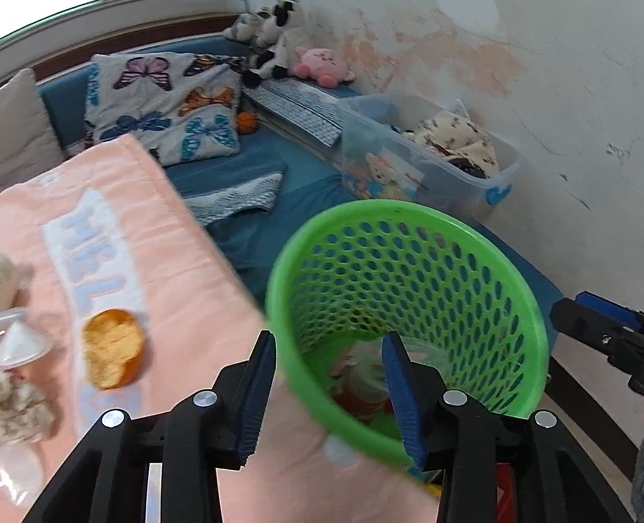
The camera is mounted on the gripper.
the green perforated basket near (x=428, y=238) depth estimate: 0.36 meters
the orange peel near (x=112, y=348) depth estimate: 0.19 meters
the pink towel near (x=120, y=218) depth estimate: 0.30 meters
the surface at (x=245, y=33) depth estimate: 1.01 meters
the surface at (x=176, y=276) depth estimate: 0.25 meters
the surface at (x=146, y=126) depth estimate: 0.87 meters
